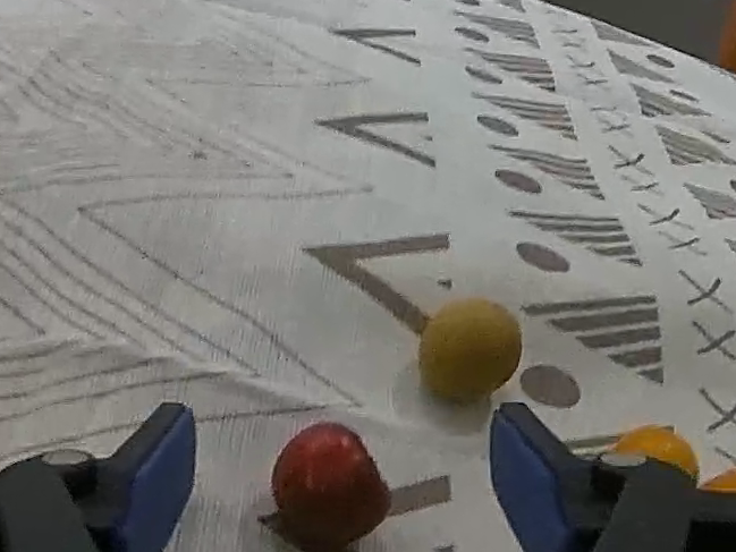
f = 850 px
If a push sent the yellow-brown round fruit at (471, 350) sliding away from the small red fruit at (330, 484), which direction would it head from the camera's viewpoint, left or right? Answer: right
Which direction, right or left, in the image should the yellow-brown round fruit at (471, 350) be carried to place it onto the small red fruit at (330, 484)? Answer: left
